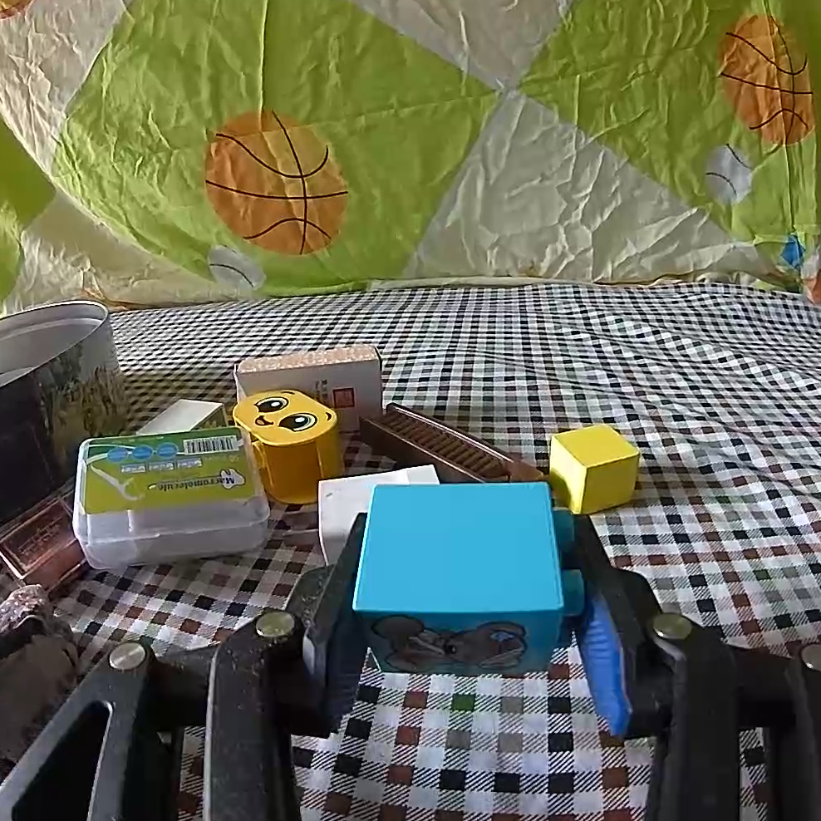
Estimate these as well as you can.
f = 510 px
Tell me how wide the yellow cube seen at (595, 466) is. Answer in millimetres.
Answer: 38 mm.
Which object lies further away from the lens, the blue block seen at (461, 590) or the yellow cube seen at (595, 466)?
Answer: The yellow cube.
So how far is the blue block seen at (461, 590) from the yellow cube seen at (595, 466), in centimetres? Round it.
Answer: 12 cm.
